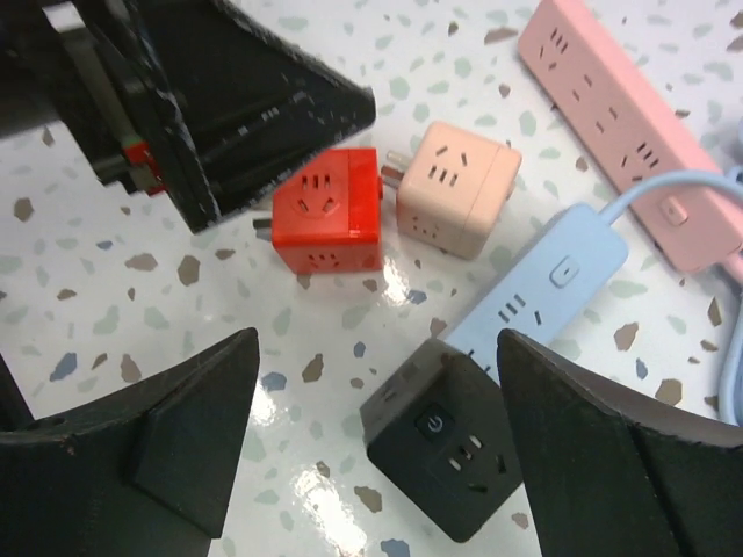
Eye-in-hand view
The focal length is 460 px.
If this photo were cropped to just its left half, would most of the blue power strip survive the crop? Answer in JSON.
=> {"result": "no"}
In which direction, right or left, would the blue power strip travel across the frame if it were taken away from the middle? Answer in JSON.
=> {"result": "right"}
